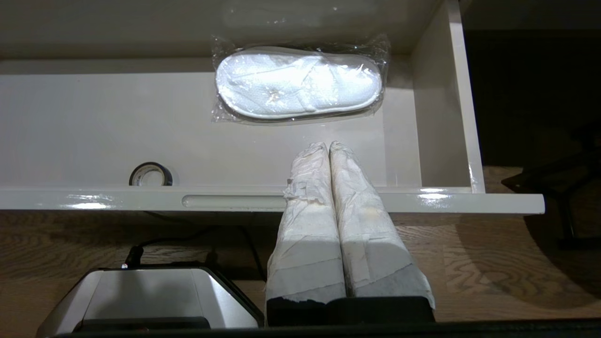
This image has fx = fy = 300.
closest between the point at column 532, row 22 and the point at column 434, row 231: point at column 532, row 22
farther from camera (the point at column 278, row 111 vs the point at column 36, row 268): point at column 36, row 268
3D dist the point at column 434, row 231 to the point at column 532, row 22 (centimetres): 53
3D dist the point at column 576, row 63 to the point at column 161, row 265 (centimetres): 133
estimated 3D distance, the point at column 278, row 111 to the point at column 536, row 54 (centimetres): 97
the point at column 161, row 265 depth (centimetres): 62
the point at column 536, row 54 depth value (centimetres): 99
measured depth of the point at column 576, row 63 (centimetres): 98
